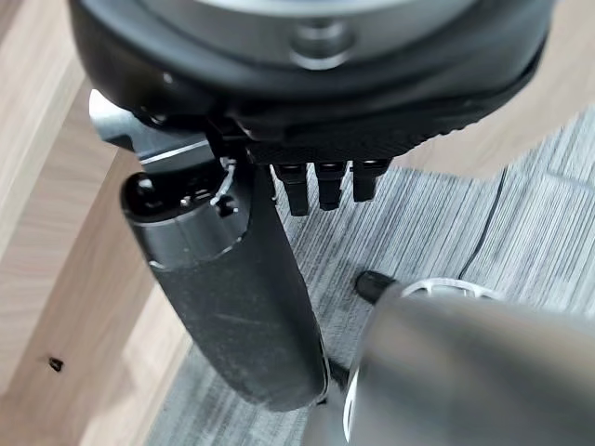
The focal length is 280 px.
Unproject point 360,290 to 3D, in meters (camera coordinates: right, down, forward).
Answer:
(0.130, 0.119, 0.574)

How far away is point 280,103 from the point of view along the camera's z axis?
0.05m

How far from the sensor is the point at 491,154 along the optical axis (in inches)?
14.52

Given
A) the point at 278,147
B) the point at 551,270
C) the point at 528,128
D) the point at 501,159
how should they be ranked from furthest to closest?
the point at 551,270 → the point at 501,159 → the point at 528,128 → the point at 278,147

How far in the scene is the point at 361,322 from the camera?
0.58m

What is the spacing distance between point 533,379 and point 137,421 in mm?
671

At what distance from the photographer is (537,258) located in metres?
0.54

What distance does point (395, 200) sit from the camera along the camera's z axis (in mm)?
593

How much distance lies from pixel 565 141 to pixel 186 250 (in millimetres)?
766

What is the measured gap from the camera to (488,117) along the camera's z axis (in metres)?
0.29

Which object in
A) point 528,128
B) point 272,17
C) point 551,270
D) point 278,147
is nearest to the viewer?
point 272,17

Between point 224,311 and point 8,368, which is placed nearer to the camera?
point 224,311

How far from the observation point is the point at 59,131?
22.3cm

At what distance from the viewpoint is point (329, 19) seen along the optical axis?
0.129ft

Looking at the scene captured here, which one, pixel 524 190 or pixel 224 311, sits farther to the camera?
pixel 524 190

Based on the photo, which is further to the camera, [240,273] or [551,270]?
[551,270]

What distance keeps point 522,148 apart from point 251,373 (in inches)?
15.80

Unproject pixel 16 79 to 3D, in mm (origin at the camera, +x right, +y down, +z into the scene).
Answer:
(-227, -124, 222)

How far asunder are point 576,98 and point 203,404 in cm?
76.4

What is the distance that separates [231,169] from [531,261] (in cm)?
67.3

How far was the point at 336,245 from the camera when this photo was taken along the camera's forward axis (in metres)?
0.61

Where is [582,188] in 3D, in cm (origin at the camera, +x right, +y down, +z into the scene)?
(55.5, -8.6, 53.9)
